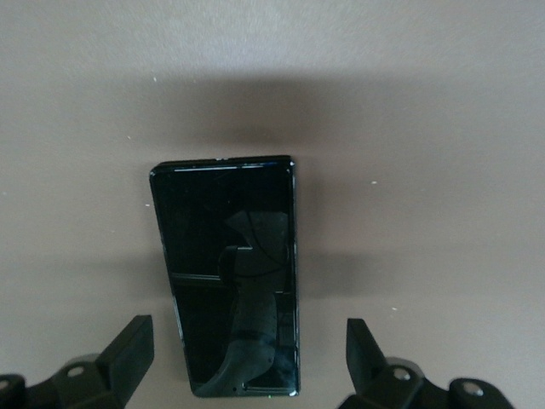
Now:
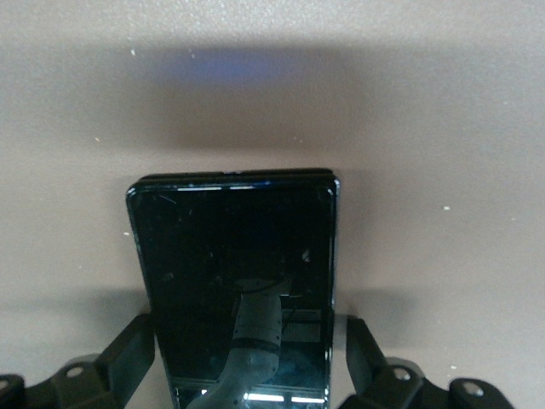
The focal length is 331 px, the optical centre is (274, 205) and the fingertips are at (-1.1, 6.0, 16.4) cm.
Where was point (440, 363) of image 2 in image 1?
[384, 306]
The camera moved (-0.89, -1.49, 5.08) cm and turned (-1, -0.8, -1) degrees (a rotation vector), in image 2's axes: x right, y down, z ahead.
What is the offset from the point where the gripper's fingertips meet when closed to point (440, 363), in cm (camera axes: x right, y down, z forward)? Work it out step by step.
In image 1: (384, 306)
Lens distortion: small
With the camera's turn undone = (384, 306) rotated by (1, 0.8, 1) degrees = (387, 302)
Shift in y = 302 − 363 = -61 px
Pixels from centre = 302 − 205 = 97 px
Depth = (focal length × move down − pixels from centre × move ahead) ÷ shift = (331 × (-1.49) − 97 × 5.08) ÷ (-61) = (-493.19 − 492.76) ÷ (-61) = -985.95 ÷ (-61) = 16.2 cm
Right of the camera = (x − centre x) × depth ÷ focal length = (440 − 274) × 16.2 ÷ 331 = 8.1 cm
Down from the camera = (y − centre y) × depth ÷ focal length = (363 − 205) × 16.2 ÷ 331 = 7.7 cm
From the fingertips = (right, down, depth) − fingertips = (8.1, 7.7, 16.2) − (-1.1, 6.0, 16.4) = (9.2, 1.7, -0.2) cm
If I closed now, would that point be between the fingertips? no
